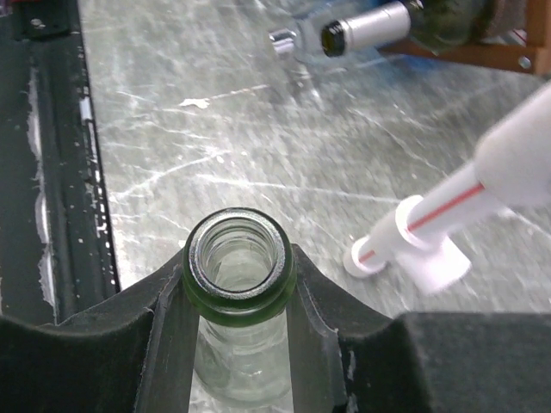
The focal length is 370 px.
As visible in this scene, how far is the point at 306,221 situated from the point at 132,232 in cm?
19.1

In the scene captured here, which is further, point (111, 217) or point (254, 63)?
point (254, 63)

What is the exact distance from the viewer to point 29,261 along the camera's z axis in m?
0.378

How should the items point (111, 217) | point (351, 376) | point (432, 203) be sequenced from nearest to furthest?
point (351, 376) → point (432, 203) → point (111, 217)

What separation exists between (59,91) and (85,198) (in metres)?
0.149

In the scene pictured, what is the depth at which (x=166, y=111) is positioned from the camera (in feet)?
1.470

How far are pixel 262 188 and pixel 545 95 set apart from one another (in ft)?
1.051

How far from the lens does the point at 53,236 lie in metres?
0.391

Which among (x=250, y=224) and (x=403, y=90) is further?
(x=403, y=90)

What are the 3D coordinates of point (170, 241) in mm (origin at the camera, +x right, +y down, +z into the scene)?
(-114, 38, 399)

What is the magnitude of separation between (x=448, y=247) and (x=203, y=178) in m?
0.270

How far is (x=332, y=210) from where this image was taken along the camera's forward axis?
42.1 centimetres

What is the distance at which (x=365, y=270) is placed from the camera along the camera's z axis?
1.163 feet

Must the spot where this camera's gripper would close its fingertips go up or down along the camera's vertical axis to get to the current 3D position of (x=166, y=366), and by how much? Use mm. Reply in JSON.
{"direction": "down", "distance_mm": 20}

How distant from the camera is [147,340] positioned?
7.4cm

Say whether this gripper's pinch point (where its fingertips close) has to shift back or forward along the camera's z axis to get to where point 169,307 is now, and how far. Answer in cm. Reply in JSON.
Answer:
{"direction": "back", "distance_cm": 6.1}

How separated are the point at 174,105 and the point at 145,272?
20.4cm

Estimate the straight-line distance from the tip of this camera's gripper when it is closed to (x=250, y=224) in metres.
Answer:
0.042

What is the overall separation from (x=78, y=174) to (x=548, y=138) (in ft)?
1.409

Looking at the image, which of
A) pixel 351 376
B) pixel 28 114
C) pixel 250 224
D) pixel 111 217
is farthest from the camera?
pixel 28 114

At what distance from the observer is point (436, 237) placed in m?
0.222

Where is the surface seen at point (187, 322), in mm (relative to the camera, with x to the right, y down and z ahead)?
(-26, 34, 109)

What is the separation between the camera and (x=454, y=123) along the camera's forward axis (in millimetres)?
466

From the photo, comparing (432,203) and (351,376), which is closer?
(351,376)

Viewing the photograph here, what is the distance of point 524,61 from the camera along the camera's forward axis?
0.305 metres

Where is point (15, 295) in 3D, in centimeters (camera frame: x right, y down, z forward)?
(-26.7, 9.1, 36.7)

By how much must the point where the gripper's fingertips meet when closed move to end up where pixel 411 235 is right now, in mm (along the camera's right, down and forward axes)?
(96, 0, 83)
